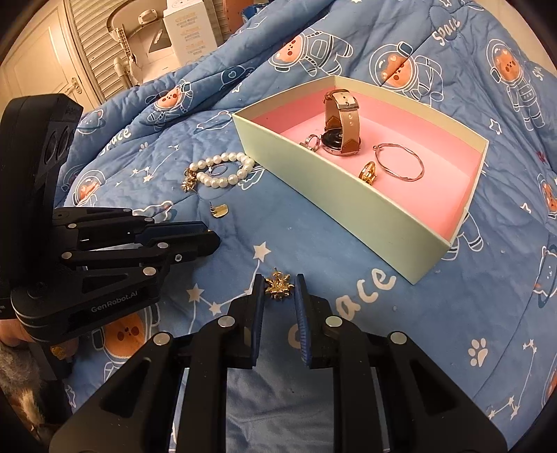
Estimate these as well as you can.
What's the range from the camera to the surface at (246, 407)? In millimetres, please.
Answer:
85
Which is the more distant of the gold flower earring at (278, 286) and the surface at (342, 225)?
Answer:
surface at (342, 225)
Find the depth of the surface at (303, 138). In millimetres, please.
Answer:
218
